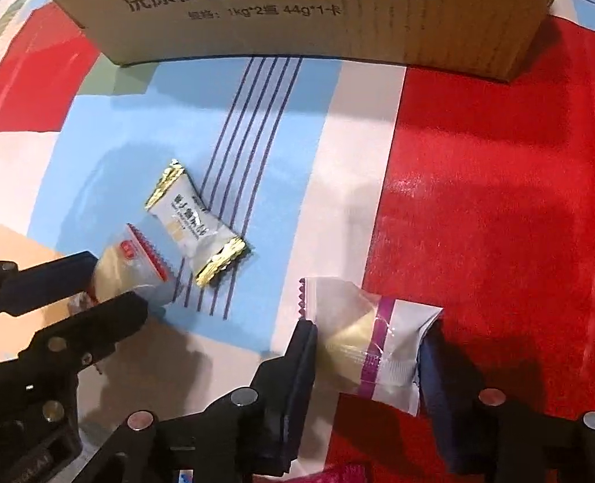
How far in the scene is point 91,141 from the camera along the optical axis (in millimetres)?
188

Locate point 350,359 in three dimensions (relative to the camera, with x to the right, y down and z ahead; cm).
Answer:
(1.6, 3.9, 11.2)

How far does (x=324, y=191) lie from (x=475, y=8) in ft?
0.310

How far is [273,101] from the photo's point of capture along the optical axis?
16.0 centimetres

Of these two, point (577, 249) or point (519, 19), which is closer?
point (519, 19)

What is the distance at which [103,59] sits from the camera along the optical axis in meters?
0.205

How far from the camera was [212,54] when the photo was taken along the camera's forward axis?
0.562ft

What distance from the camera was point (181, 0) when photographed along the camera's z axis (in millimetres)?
127

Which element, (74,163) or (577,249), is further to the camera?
(74,163)

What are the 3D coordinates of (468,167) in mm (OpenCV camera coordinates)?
(70, -31, 133)

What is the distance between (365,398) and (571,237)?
106 millimetres

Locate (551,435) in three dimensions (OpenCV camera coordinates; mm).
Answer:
(55, 46, 57)

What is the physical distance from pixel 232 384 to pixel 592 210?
173 millimetres

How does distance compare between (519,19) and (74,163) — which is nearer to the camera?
(519,19)

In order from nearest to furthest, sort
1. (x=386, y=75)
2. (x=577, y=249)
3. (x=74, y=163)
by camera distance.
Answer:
(x=577, y=249) < (x=386, y=75) < (x=74, y=163)

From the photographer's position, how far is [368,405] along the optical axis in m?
0.125

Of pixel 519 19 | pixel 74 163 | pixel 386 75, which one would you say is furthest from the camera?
pixel 74 163

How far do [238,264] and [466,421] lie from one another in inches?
4.20

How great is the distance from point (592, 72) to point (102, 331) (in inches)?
10.16

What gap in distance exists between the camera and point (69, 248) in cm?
17.6

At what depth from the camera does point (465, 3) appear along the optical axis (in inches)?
3.78

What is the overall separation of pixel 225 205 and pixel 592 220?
0.532ft

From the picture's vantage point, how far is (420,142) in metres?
0.140
